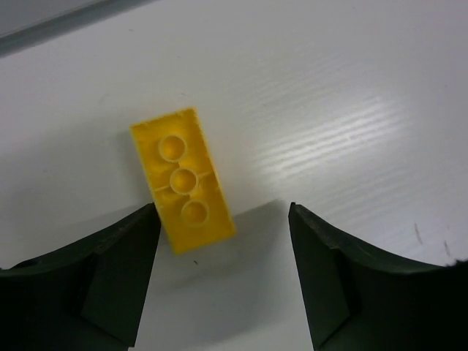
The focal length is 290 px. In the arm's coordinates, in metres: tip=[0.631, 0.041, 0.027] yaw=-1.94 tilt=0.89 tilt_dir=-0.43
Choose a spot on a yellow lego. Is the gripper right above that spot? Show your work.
Yellow lego: at (183, 179)
Where the gripper would land: (223, 211)
Gap right in the picture ≈ -0.018 m
Gap up in the picture ≈ 0.017 m
Picture right, in the arm's axes = (cos(yaw), sin(yaw)) = (cos(-1.94), sin(-1.94)) = (-0.361, -0.933)
Picture up, in the arm's axes = (-sin(yaw), cos(yaw)) = (0.933, -0.361)
Move = gap right × picture right + gap up × picture up = -0.018 × (-0.361, -0.933) + 0.017 × (0.933, -0.361) = (0.022, 0.011) m
New position = tip + move = (0.631, 0.041) + (0.022, 0.011) = (0.653, 0.052) m
Length of the move = √(0.022² + 0.011²) = 0.025 m
Lined up (within 0.02 m)? 0.025 ≥ 0.02, so no
